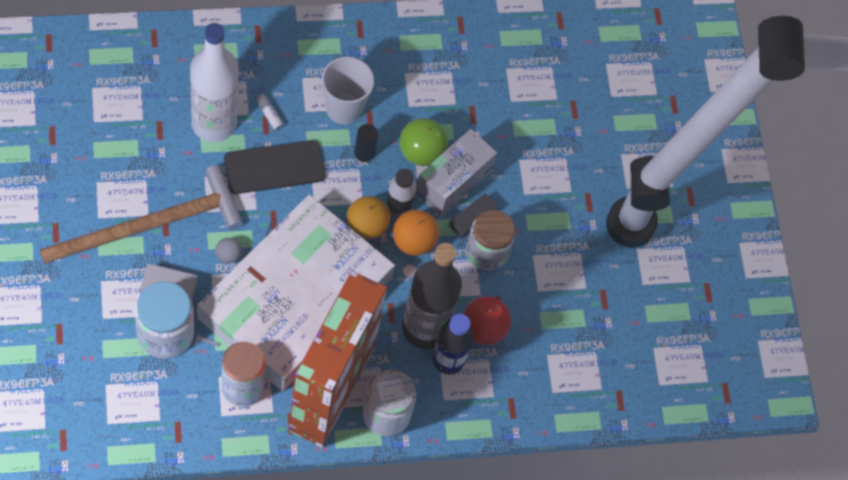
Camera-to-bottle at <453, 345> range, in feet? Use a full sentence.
The bottle at <453, 345> appears at a camera distance of 9.9 ft.
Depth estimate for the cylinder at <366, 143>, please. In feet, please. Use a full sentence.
The estimated depth of the cylinder at <366, 143> from the camera is 10.5 ft.
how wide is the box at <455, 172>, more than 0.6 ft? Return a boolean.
false
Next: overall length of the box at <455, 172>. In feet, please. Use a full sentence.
From one end to the other, the box at <455, 172> is roughly 0.5 ft.
